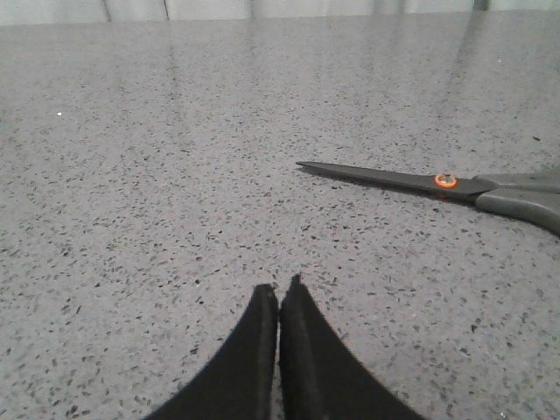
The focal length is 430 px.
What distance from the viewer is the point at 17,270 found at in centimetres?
19.0

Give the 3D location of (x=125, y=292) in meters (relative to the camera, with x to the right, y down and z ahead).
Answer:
(-0.064, 0.041, 0.178)

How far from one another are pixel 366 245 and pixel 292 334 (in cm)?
11.8

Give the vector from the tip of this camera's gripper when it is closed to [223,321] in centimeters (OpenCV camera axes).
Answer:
(-2.1, 1.6, 5.0)

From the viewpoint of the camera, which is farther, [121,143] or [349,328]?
[121,143]

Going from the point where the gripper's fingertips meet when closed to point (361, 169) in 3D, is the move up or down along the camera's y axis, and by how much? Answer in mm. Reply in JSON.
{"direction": "up", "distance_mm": 46}

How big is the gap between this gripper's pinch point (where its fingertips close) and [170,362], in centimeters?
5.8

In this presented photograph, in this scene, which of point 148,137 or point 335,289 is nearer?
point 335,289

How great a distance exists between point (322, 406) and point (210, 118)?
0.885 ft

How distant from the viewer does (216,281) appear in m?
0.183

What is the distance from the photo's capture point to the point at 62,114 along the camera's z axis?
0.322 metres

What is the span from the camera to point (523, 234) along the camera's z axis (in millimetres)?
206

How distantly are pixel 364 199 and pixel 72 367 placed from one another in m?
0.153

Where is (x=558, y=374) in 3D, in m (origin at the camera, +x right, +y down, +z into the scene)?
(0.094, 0.062, 0.147)

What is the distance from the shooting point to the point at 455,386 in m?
0.144

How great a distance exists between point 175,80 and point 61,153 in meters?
0.136

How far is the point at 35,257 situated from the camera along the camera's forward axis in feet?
0.644

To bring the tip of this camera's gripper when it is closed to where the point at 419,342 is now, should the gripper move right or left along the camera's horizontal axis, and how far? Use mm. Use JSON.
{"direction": "right", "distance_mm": 51}

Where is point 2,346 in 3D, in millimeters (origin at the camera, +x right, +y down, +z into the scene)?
(-101, 56, 158)

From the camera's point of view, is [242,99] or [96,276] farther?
[242,99]

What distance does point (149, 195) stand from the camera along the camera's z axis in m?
0.235

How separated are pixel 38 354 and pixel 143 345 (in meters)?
0.036

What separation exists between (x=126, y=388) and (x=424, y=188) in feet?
0.545

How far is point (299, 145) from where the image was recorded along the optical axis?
0.279m

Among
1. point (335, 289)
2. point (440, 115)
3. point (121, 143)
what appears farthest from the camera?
point (440, 115)

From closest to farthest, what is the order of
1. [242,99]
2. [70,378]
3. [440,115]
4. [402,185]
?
[70,378], [402,185], [440,115], [242,99]

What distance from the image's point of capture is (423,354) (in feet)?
0.503
